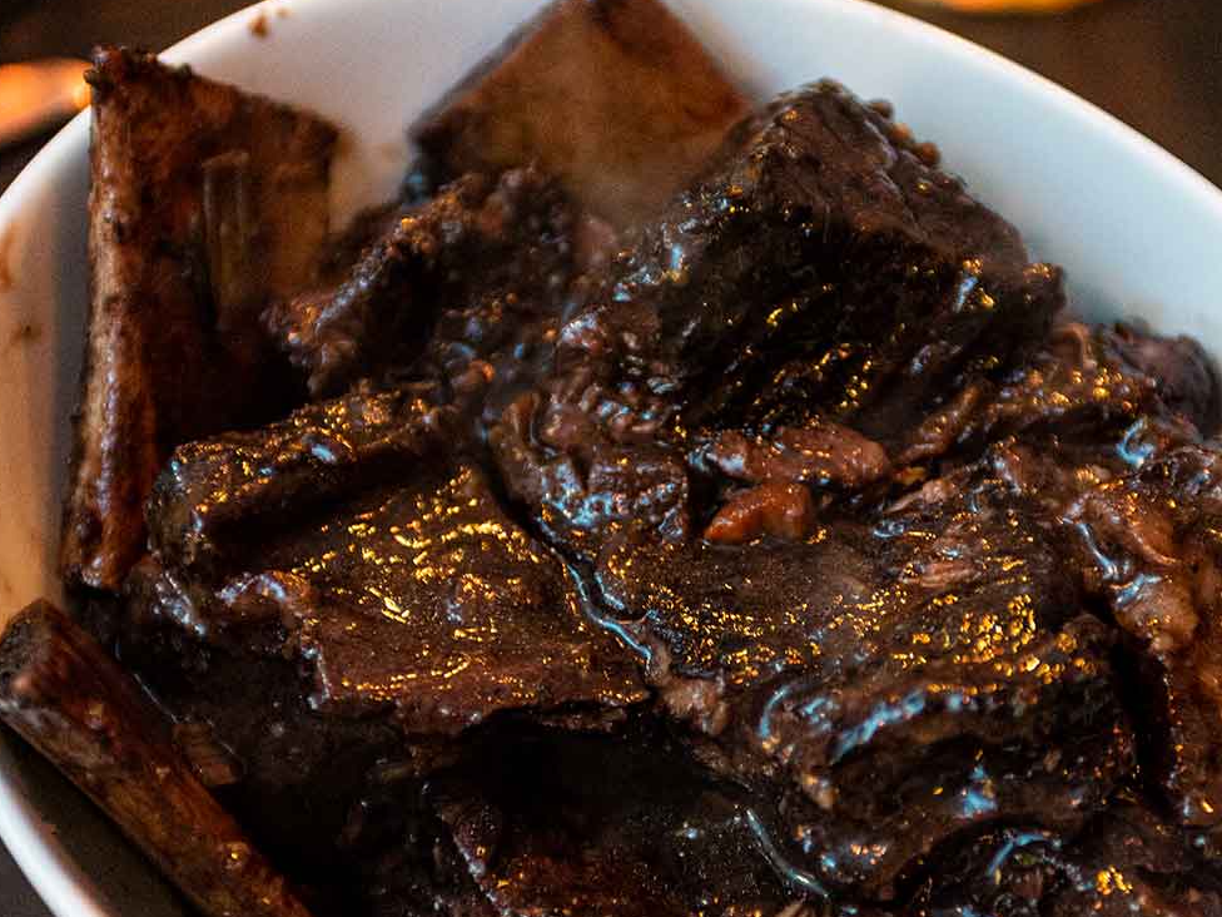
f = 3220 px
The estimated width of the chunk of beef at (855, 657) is 2in.
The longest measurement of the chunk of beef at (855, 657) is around 4in.
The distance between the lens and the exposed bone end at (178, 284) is 21in.
